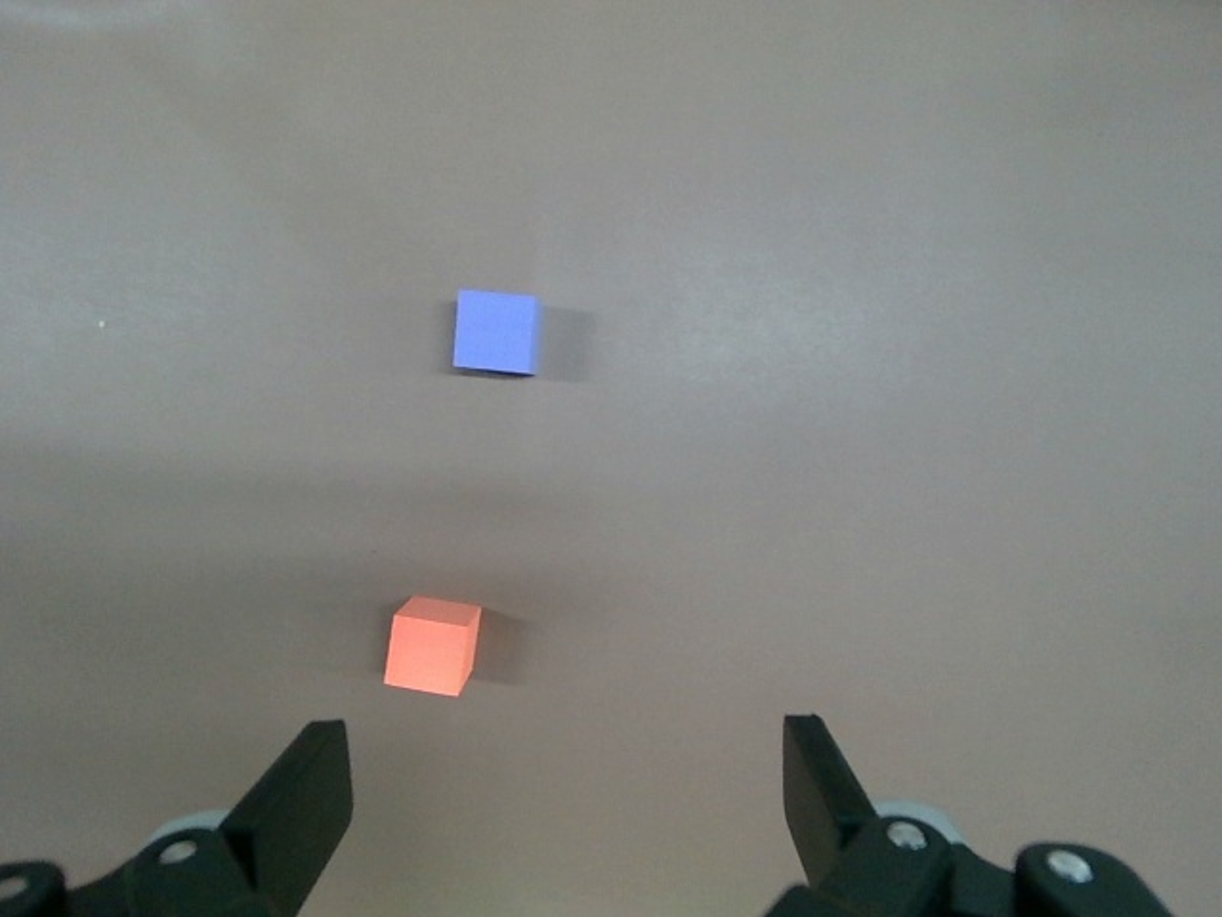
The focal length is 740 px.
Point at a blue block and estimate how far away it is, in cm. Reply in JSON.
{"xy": [499, 323], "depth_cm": 57.6}
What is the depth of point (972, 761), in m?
0.671
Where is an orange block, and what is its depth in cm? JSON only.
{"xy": [434, 631], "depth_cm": 60.2}
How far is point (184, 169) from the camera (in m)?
0.621
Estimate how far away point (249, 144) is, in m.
0.618
